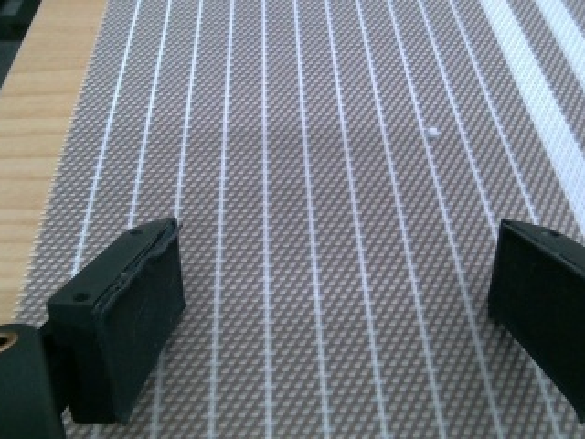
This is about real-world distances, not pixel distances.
Tell me how far it is between the spot at pixel x=291, y=150 and the spot at pixel x=4, y=160. A rough figure will do. Reply in plain English.
The distance separating the spot at pixel x=291, y=150 and the spot at pixel x=4, y=160 is roughly 89 millimeters.
Which is at less depth: the spot at pixel x=265, y=416 or the spot at pixel x=4, y=160? Reply in plain English.
Of the spot at pixel x=265, y=416 and the spot at pixel x=4, y=160, the one in front from the camera's view is the spot at pixel x=265, y=416.
Does the camera see the spot at pixel x=386, y=330 from a shorter distance than the spot at pixel x=553, y=341? Answer yes or no.
No
What's the spatial distance between the spot at pixel x=141, y=247 and the spot at pixel x=553, y=341? A rough figure will do. Reply in plain English.
The 3D distance between the spot at pixel x=141, y=247 and the spot at pixel x=553, y=341 comes to 78 millimeters.
